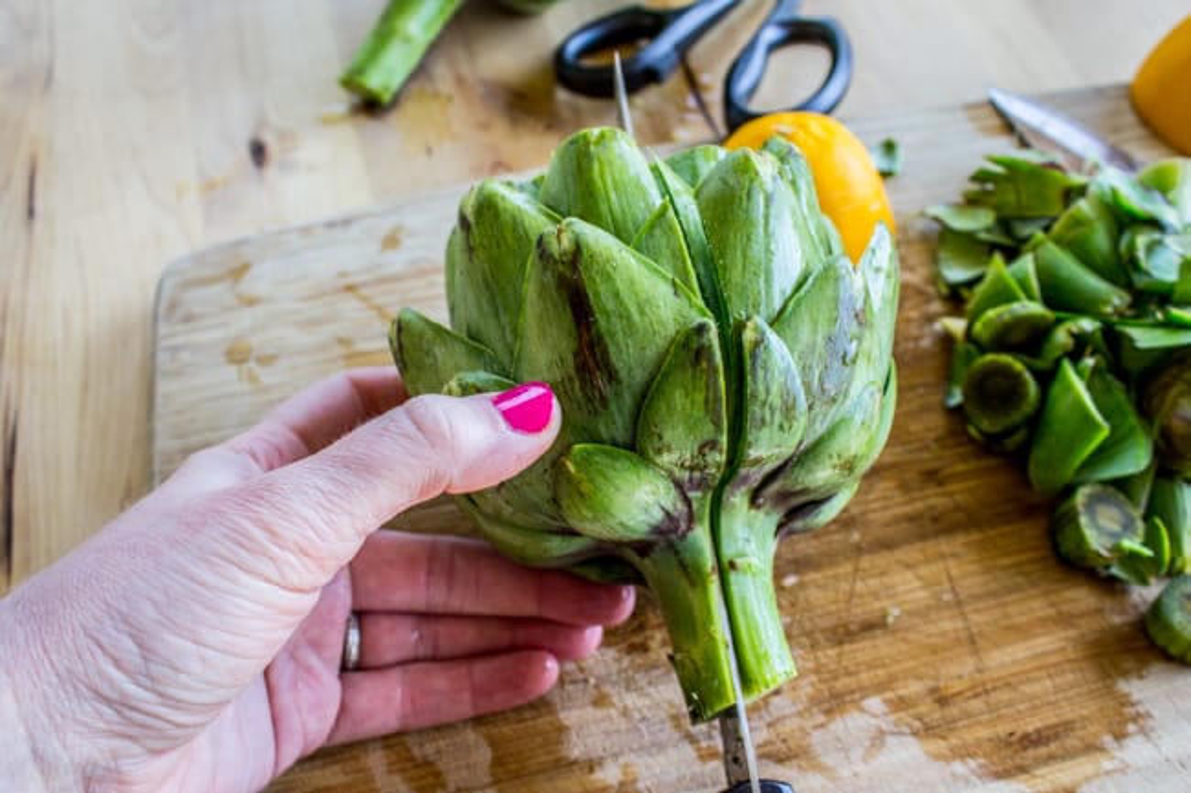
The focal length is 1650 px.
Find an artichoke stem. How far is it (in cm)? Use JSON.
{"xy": [693, 618], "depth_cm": 36.9}
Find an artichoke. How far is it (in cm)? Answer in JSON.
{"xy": [671, 376], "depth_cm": 34.0}
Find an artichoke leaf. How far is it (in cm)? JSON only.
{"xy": [598, 328], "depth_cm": 34.0}
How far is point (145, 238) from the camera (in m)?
0.54
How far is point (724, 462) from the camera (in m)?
0.35
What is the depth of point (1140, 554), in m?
0.42
